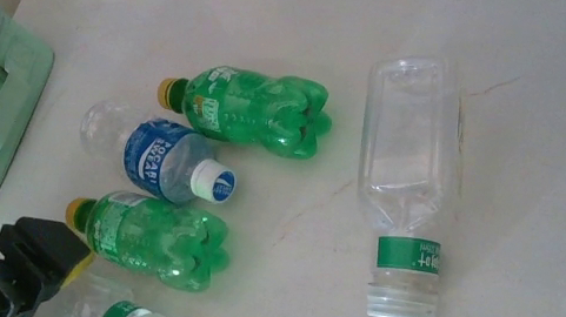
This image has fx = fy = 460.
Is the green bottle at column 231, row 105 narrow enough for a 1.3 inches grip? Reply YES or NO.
NO

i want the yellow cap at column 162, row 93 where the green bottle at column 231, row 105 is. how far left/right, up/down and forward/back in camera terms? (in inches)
Right 2.5 inches; down 0.9 inches; back 2.6 inches

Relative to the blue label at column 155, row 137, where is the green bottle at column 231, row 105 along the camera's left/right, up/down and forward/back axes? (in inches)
Right 2.4 inches; up 0.9 inches; back 0.7 inches

